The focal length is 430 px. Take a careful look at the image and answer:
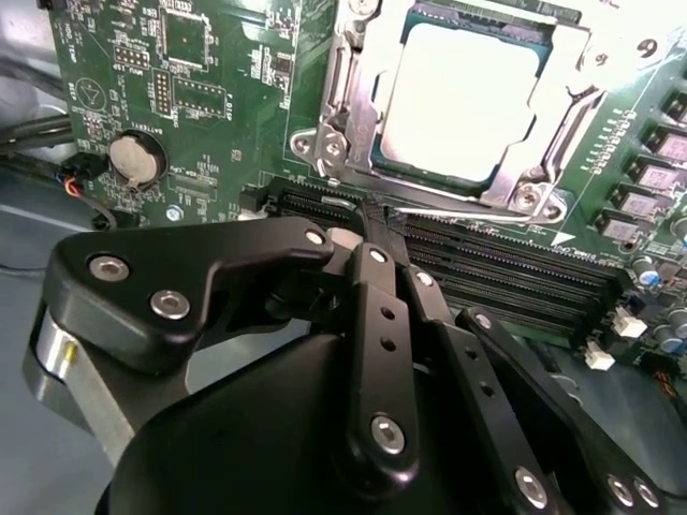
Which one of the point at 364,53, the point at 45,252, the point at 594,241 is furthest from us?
the point at 45,252

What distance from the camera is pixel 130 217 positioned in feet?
0.633

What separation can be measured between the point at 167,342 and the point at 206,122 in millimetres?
115

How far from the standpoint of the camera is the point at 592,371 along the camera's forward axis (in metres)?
0.184

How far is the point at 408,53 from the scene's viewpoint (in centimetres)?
12.6

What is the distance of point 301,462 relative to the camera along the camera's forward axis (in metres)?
0.061

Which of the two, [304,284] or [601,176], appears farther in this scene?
[601,176]

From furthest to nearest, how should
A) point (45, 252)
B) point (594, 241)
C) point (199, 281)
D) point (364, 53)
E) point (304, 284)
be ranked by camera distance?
point (45, 252) > point (594, 241) > point (364, 53) > point (304, 284) > point (199, 281)

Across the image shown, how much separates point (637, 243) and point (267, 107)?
0.143 meters

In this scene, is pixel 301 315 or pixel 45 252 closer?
pixel 301 315

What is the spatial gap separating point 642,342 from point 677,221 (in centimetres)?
6.1

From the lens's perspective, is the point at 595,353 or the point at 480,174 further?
the point at 595,353

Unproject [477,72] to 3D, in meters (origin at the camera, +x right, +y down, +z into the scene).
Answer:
(0.040, -0.054, 0.125)

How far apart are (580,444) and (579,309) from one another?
10.2cm

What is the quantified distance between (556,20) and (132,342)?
0.430 ft

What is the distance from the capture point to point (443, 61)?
125 mm

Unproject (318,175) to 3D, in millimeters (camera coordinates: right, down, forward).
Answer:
(-9, -31, 163)

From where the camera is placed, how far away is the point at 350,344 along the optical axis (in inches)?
3.18

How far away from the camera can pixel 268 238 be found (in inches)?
3.99

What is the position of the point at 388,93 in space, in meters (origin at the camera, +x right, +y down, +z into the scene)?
(0.015, -0.051, 0.134)

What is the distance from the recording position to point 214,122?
159 mm

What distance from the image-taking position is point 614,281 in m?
0.159
